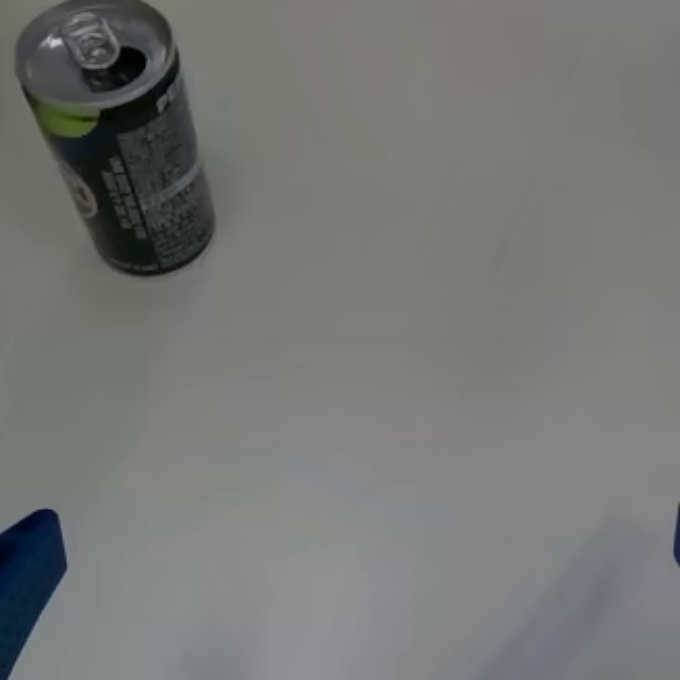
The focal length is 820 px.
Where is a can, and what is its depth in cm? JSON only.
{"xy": [123, 138], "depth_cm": 26.8}
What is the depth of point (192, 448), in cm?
30.7
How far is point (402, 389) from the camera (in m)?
0.321
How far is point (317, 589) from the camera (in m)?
0.284
